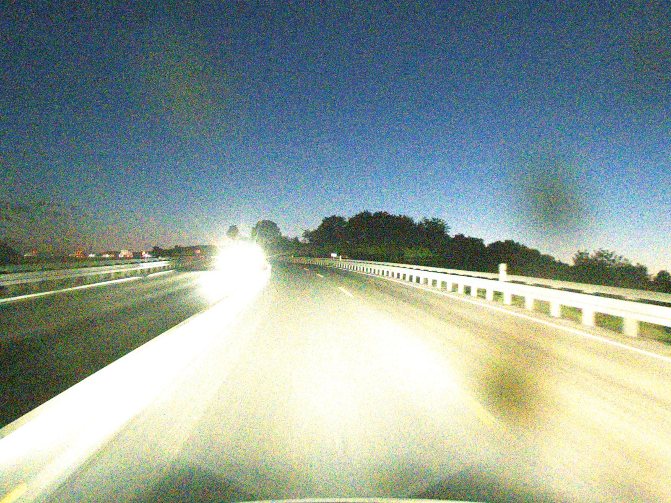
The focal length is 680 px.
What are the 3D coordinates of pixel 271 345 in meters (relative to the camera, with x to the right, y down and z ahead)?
(-1.02, 1.45, 10.94)

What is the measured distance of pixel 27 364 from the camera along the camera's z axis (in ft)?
29.5

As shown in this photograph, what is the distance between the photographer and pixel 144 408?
6.39 metres

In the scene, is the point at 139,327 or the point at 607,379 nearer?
the point at 607,379

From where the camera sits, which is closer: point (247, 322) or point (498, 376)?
point (498, 376)

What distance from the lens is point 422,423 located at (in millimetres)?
6167

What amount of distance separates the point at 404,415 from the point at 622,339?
750 cm

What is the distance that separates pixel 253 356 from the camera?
972cm

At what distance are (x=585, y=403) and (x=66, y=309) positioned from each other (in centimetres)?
1362

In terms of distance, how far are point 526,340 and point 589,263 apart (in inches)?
2692

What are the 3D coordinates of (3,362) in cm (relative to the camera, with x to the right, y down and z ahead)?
(-444, 142, 906)

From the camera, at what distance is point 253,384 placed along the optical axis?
25.5 ft

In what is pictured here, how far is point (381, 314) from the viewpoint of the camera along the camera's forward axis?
16.8 metres

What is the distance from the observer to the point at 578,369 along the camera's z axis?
29.8 feet

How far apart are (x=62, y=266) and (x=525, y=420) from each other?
21.8m

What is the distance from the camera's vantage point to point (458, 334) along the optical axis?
41.9 feet

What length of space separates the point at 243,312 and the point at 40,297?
26.0 ft

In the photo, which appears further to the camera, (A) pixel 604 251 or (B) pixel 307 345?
(A) pixel 604 251

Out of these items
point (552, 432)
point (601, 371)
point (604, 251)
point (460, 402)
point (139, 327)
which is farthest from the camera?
point (604, 251)

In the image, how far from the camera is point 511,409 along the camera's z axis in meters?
6.70

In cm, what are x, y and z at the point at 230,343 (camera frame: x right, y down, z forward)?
(-173, 144, 1107)

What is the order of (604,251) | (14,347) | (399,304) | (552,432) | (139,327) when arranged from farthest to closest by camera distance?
(604,251) > (399,304) > (139,327) > (14,347) > (552,432)

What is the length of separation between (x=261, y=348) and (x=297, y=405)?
12.8 ft
